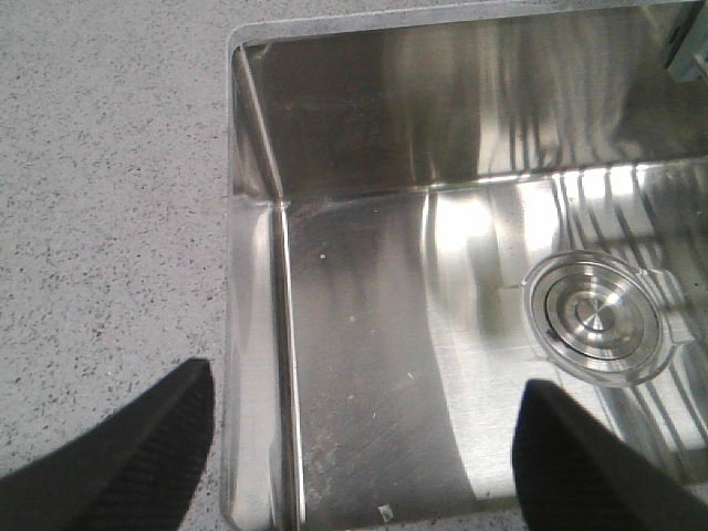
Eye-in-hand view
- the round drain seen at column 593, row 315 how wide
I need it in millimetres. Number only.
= 123
